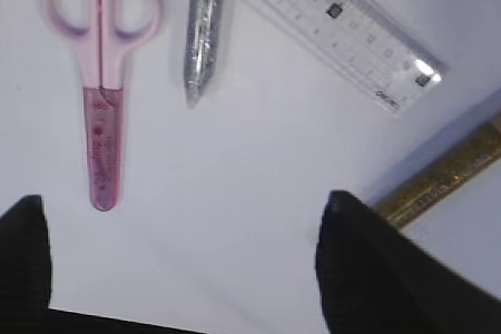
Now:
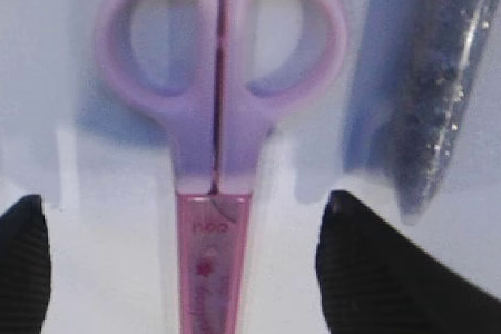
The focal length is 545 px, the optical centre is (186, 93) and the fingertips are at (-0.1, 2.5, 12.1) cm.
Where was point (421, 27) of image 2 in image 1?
[191, 8]
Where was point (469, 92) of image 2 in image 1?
[215, 37]
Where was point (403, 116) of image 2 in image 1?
[186, 50]
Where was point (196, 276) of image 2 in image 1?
[93, 135]
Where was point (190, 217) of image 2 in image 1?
[89, 101]
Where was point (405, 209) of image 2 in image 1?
[188, 99]
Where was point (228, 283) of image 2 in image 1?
[111, 140]
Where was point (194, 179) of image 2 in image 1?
[90, 80]
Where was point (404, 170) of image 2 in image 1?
[187, 79]
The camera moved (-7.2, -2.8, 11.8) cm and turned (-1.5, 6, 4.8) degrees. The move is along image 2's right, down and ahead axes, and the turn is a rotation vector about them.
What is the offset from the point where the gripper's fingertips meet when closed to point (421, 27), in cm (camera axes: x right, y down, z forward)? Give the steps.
Match in image 1: (191, 8)
Lens distortion: small
With the camera's turn undone = (191, 8) rotated by (1.5, -6, -4.8) degrees = (126, -5)
Disparity in x = 126 - 421 = -295 px
Pixels from centre = 126 - 186 = -60 px
Depth = (focal length * move right - pixels from centre * move ahead) / disparity = (545 * (-7.2) - (-60) * 11.8) / (-295) = (-3924 - (-708)) / (-295) = -3216 / (-295) = 10.9 cm
Right of the camera = (x - centre x) * depth / focal length = (421 - 186) * 10.9 / 545 = 4.7 cm
Down from the camera = (y - centre y) * depth / focal length = (27 - 93) * 10.9 / 545 = -1.3 cm
From the fingertips = (right, down, depth) - fingertips = (4.7, -1.3, 10.9) - (-0.1, 2.5, 12.1) = (4.8, -3.8, -1.2) cm
Between the fingers? no
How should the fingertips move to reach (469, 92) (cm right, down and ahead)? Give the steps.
Match in image 1: (215, 37)
Lens distortion: small
With the camera's turn undone = (215, 37) rotated by (1.5, -6, -4.8) degrees = (153, 23)
Disparity in x = 153 - 469 = -316 px
Pixels from centre = 153 - 186 = -33 px
Depth = (focal length * move right - pixels from centre * move ahead) / disparity = (545 * (-7.2) - (-33) * 11.8) / (-316) = (-3924 - (-389.4)) / (-316) = -3534.6 / (-316) = 11.2 cm
Right of the camera = (x - centre x) * depth / focal length = (469 - 186) * 11.2 / 545 = 5.8 cm
Down from the camera = (y - centre y) * depth / focal length = (92 - 93) * 11.2 / 545 = 0.0 cm
From the fingertips = (right, down, depth) - fingertips = (5.8, 0.0, 11.2) - (-0.1, 2.5, 12.1) = (5.9, -2.5, -0.9) cm
Between the fingers? no
